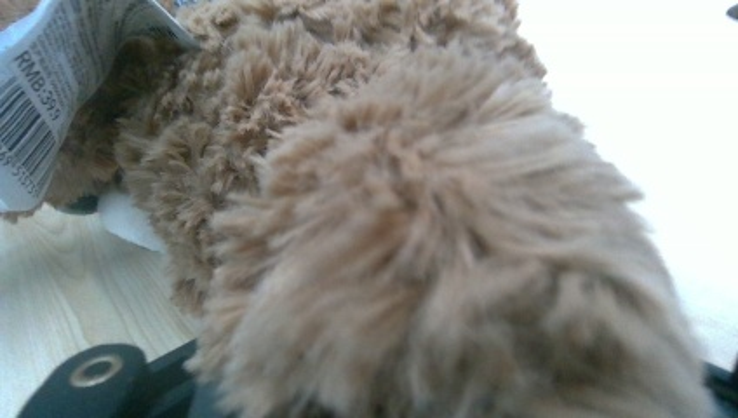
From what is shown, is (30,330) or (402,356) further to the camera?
(30,330)

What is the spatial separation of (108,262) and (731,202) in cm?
33.5

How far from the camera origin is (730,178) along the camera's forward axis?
0.166 m

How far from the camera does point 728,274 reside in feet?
0.448

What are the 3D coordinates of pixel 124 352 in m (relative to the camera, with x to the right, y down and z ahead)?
(-0.047, 0.028, 0.073)

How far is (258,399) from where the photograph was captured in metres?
0.060

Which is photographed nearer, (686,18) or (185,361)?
(185,361)

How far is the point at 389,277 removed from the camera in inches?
2.41

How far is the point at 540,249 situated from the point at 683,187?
0.159 metres

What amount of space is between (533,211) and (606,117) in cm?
19.7

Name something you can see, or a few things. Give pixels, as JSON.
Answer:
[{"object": "white paper tag", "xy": [53, 86]}]

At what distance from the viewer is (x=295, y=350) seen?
0.060 m

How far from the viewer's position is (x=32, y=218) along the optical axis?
0.325 metres

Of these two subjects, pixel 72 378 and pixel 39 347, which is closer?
pixel 72 378

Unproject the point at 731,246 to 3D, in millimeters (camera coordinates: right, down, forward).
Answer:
(139, 14, 144)

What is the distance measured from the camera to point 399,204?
67 mm

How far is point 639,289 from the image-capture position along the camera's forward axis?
5.8 centimetres

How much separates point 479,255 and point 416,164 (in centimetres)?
2.1
